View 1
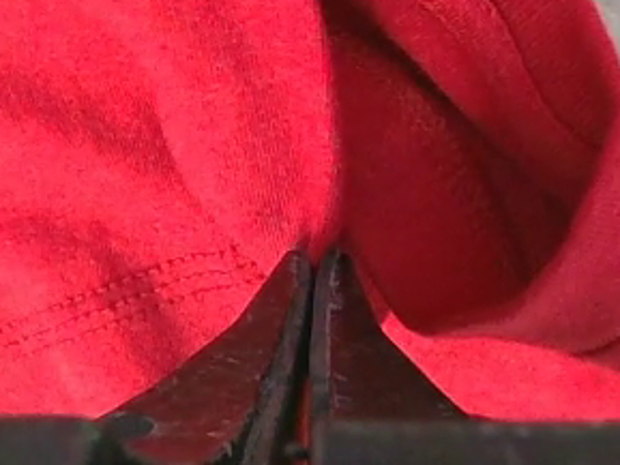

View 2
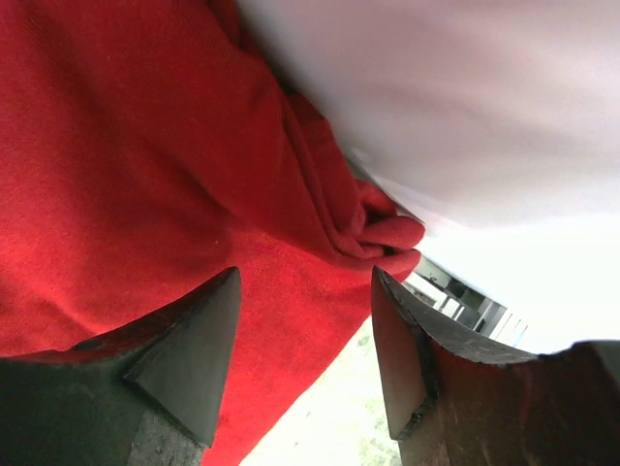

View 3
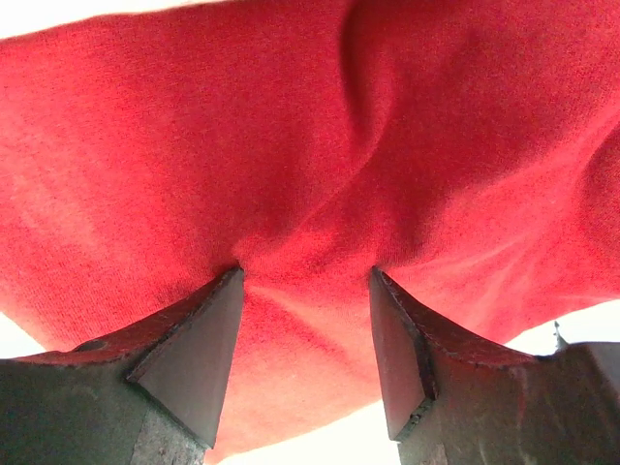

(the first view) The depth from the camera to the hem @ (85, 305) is 7.1 in.
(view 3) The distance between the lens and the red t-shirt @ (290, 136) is 4.9 in.
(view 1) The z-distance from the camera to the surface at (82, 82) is 6.0 in.
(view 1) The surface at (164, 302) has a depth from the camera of 7.0 in.
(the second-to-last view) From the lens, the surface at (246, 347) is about 7.7 in away.
